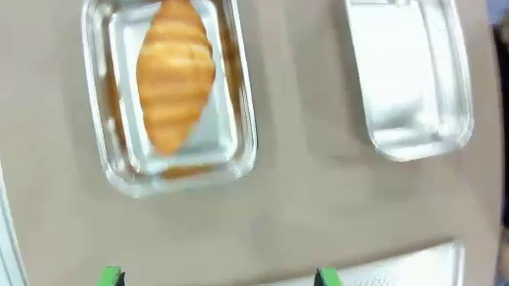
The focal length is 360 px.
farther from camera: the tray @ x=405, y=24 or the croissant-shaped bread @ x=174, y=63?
the tray

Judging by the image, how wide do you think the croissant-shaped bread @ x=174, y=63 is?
6.7 cm

